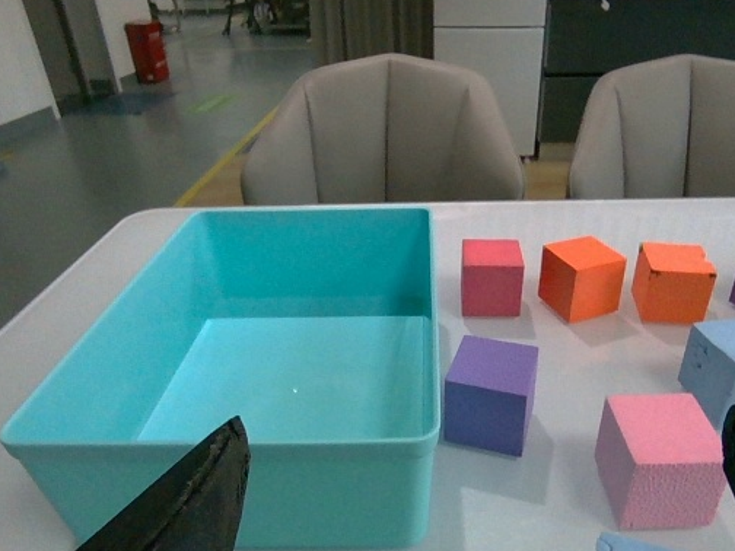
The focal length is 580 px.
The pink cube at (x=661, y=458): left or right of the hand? right
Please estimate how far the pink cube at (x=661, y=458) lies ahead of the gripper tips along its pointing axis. 0.167 m
